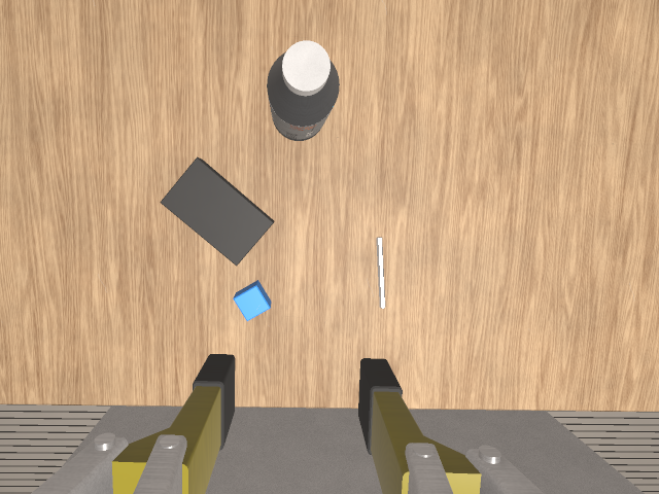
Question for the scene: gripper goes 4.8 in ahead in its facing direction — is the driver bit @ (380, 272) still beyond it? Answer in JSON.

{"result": true}

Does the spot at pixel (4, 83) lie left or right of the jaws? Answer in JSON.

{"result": "left"}

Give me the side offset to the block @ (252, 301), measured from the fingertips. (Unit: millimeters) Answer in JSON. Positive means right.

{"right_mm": -46}

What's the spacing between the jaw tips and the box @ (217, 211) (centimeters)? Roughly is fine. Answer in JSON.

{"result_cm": 27}

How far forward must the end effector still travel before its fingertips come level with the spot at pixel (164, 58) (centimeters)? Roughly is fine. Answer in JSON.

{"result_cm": 27}

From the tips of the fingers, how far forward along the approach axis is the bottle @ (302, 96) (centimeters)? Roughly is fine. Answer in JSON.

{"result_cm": 14}

